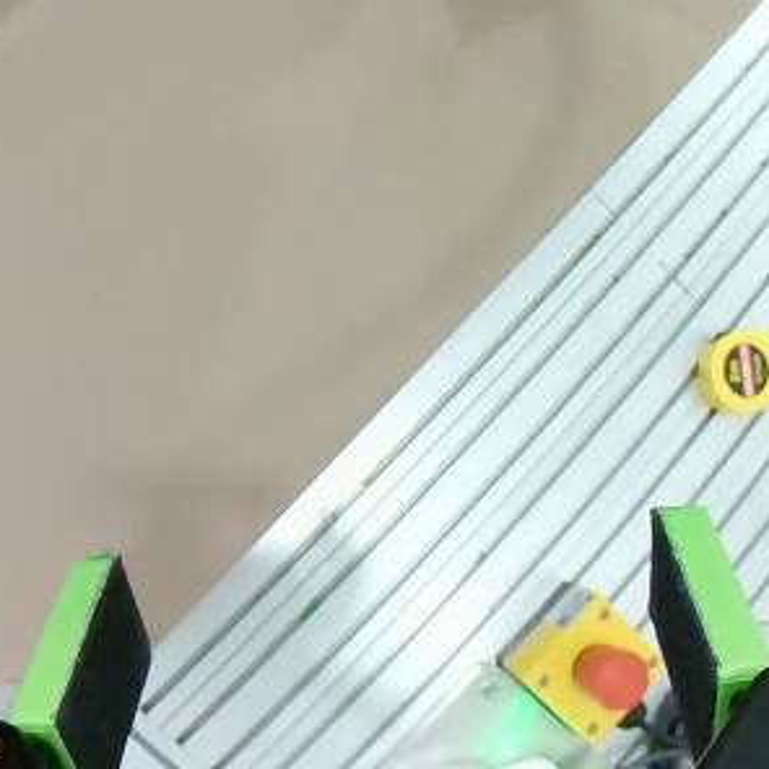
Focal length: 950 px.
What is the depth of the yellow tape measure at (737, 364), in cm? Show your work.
Physical size ≈ 6.0 cm
Edge pixels: (733, 330), (743, 413)
Apparent size = √((743 − 733)² + (413 − 330)²) = 84 px
Distance from the camera = focal length × physical size ÷ apparent size = 950 × 6.0 ÷ 84 = 67.9 cm
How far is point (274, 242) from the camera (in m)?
0.478
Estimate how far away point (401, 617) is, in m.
0.597
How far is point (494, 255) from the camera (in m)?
0.500
